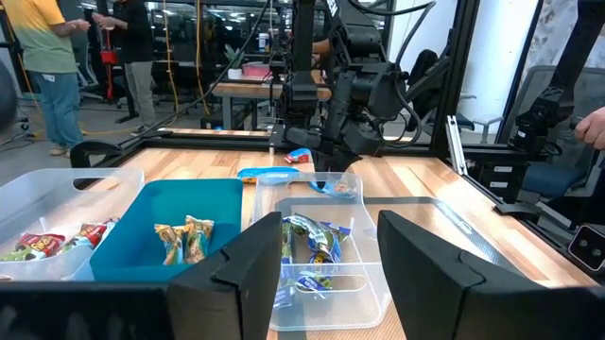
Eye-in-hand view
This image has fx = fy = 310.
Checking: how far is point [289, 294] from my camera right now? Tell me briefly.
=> It's 265 mm away.
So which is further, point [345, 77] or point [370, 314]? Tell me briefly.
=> Probably point [345, 77].
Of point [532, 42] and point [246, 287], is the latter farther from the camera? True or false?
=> false
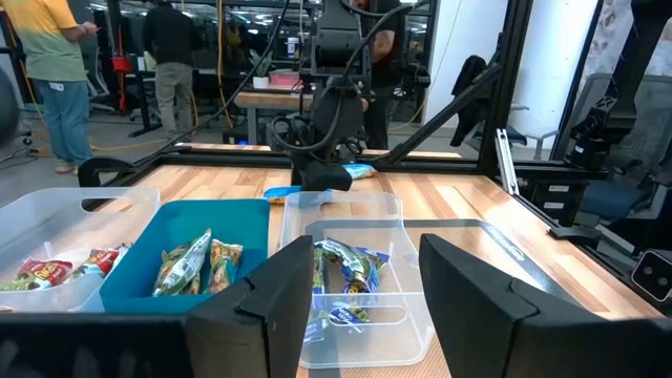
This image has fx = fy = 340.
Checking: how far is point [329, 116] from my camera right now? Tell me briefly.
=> It's 428 mm away.
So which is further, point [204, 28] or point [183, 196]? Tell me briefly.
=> Probably point [204, 28].
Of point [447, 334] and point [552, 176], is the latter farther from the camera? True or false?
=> true
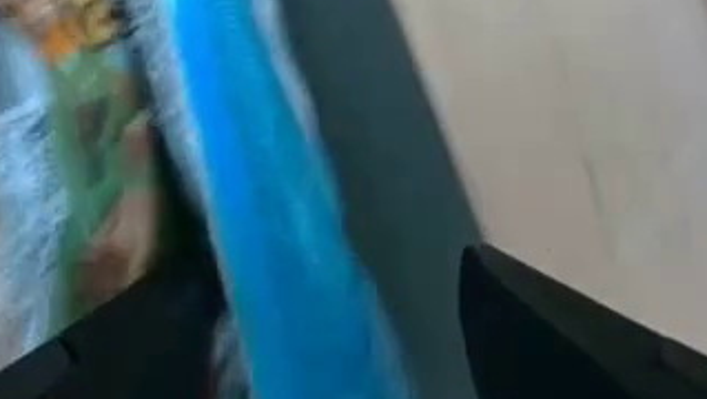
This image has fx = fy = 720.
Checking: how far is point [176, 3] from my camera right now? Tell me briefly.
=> It's 103 mm away.
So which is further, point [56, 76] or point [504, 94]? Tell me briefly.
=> Probably point [504, 94].
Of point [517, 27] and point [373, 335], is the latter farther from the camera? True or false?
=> false
